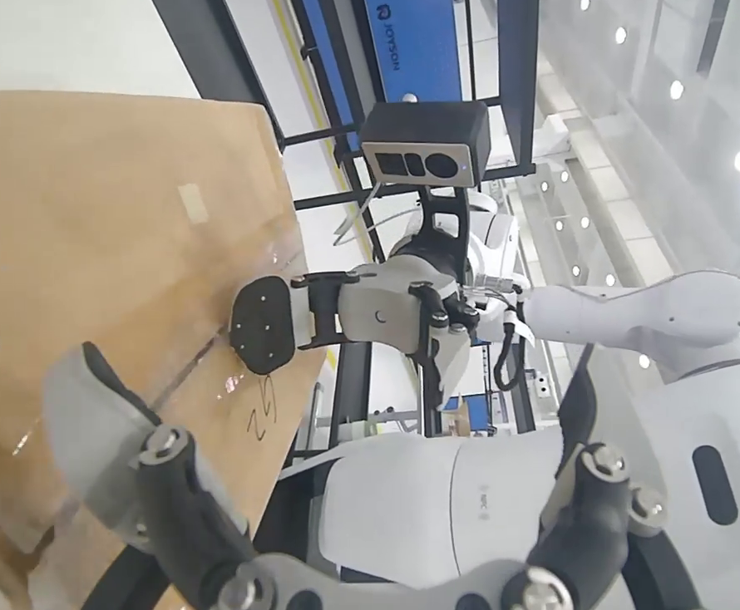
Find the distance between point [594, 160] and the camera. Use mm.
Around 5090 millimeters.
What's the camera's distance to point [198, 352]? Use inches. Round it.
8 inches or so.
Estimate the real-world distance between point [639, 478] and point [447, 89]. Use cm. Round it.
About 315 centimeters.
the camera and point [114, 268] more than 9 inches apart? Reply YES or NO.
NO
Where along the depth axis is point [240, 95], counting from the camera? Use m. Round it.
It's 1.07 meters away.
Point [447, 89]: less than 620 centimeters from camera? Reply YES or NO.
YES
